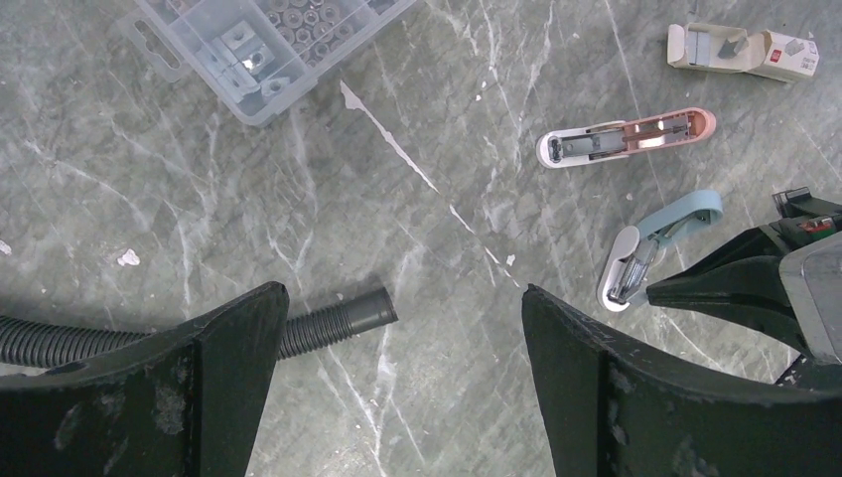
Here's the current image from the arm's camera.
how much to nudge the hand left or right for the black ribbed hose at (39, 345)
left 8.4 in
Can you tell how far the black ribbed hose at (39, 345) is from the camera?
9.6 in
